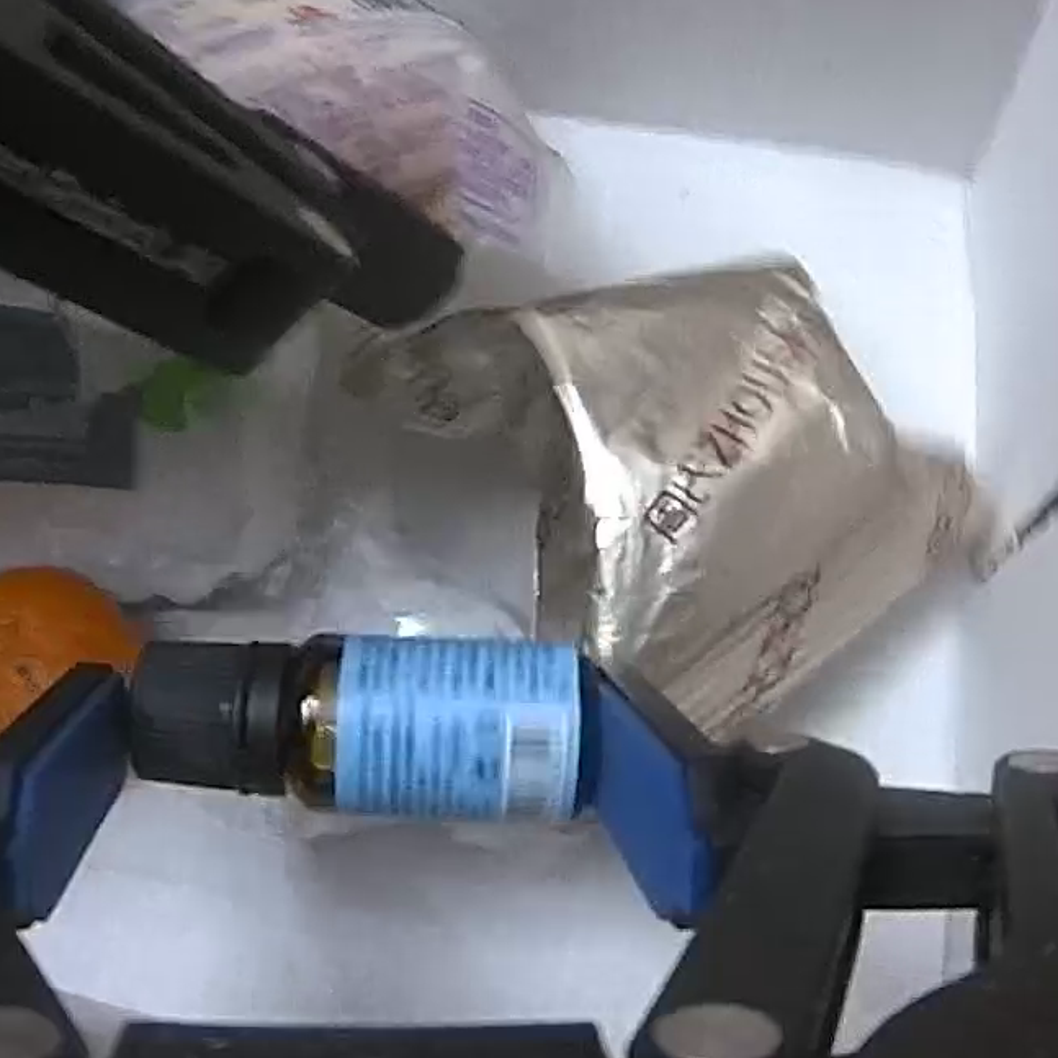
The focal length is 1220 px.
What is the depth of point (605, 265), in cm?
24.9
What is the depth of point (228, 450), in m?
0.202
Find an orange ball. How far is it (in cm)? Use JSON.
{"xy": [30, 627], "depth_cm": 19.4}
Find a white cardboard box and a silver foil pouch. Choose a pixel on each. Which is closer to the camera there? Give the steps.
White cardboard box: pixel (865, 7), depth: about 21.7 cm
Silver foil pouch: pixel (738, 509), depth: about 17.3 cm
Compare the depths: 17.3 < 21.7
Answer: silver foil pouch
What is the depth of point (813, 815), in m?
0.084
